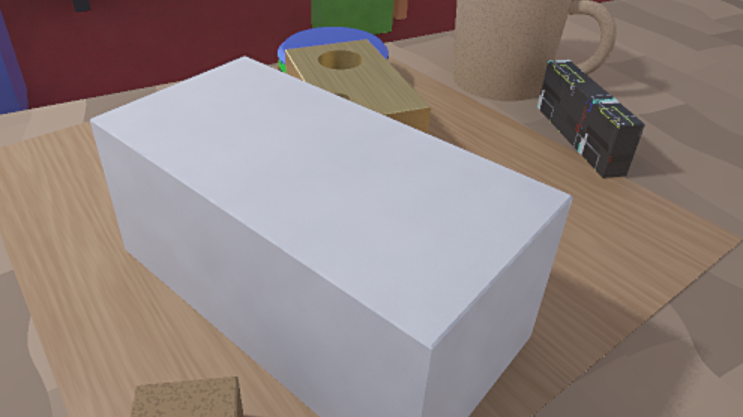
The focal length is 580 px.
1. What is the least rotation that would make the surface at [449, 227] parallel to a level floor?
about 0 degrees
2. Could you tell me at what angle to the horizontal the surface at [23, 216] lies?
about 0 degrees
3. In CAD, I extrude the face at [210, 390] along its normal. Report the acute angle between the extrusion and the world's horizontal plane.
about 90 degrees
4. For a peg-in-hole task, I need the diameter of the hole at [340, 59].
about 2.9 centimetres
